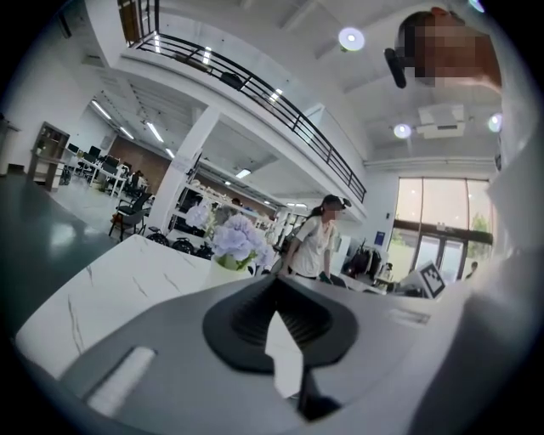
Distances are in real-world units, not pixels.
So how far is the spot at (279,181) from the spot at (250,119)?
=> ~9.0ft
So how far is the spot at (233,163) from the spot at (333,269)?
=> ~16.1ft
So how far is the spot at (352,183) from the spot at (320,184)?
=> ~7.0ft
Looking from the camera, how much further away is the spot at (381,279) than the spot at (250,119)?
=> ~3.8ft
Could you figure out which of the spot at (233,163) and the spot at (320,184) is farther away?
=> The spot at (233,163)
